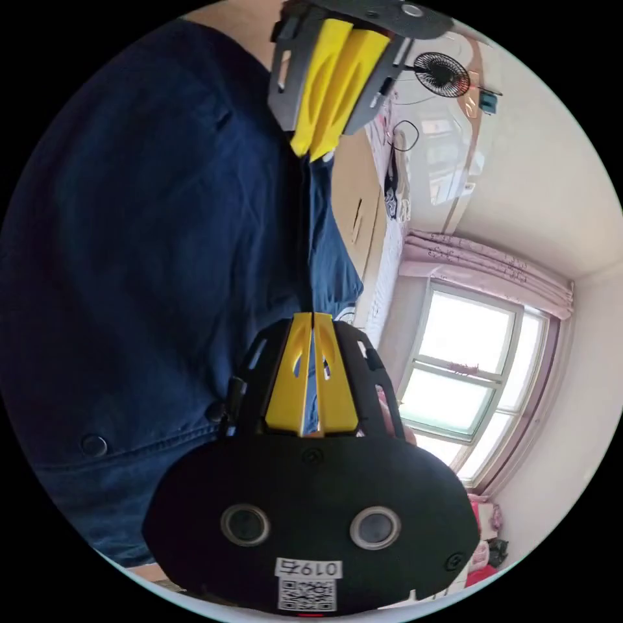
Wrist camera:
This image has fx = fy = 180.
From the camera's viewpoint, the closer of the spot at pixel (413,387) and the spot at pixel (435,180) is the spot at pixel (435,180).
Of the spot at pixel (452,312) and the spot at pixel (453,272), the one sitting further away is the spot at pixel (452,312).
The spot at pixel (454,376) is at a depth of 2.96 m.
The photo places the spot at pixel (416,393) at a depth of 3.31 m.
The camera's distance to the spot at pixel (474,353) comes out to 2.80 m.
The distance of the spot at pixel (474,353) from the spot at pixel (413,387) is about 1.49 m.
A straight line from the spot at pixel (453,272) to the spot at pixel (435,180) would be 1.71 m long.
